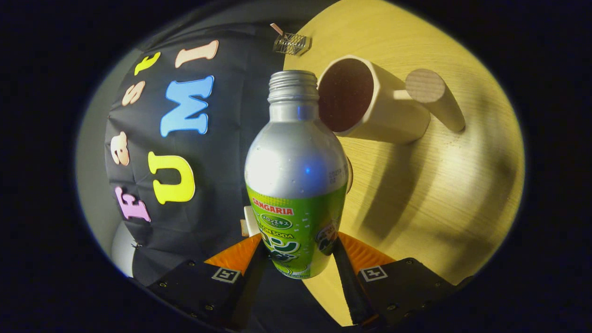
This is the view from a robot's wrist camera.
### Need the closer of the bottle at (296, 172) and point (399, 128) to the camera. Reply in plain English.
Of point (399, 128) and the bottle at (296, 172), the one nearer the lens is the bottle at (296, 172).

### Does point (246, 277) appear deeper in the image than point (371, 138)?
Nope.

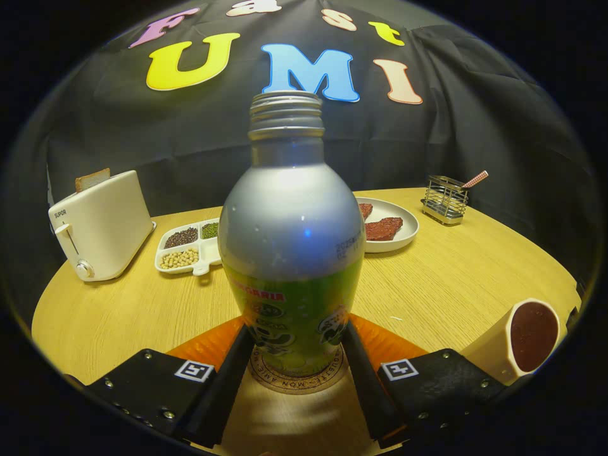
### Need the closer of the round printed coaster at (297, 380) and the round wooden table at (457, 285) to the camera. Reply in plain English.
Of the round wooden table at (457, 285) and the round printed coaster at (297, 380), the one nearer the lens is the round printed coaster.

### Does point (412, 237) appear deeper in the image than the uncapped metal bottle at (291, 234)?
Yep.

